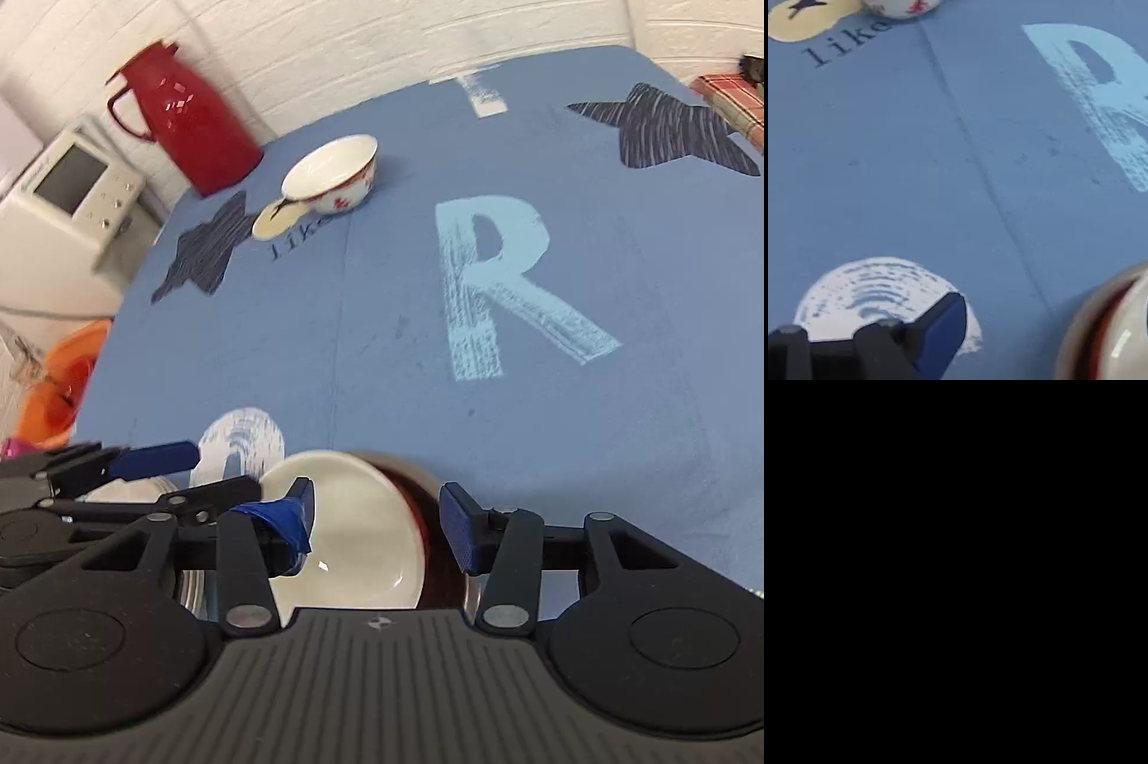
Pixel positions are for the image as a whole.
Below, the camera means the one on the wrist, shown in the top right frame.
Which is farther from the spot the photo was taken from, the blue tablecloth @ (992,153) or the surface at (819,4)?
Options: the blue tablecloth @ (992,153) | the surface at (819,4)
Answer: the surface at (819,4)
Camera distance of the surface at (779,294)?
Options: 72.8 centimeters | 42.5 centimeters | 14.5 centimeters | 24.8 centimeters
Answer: 24.8 centimeters
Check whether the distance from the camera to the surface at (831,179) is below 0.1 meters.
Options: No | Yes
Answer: No
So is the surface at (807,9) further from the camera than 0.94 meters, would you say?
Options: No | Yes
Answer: No
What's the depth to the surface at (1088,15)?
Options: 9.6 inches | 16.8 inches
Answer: 16.8 inches
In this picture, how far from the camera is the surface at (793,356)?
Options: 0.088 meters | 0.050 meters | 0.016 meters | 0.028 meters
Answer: 0.088 meters
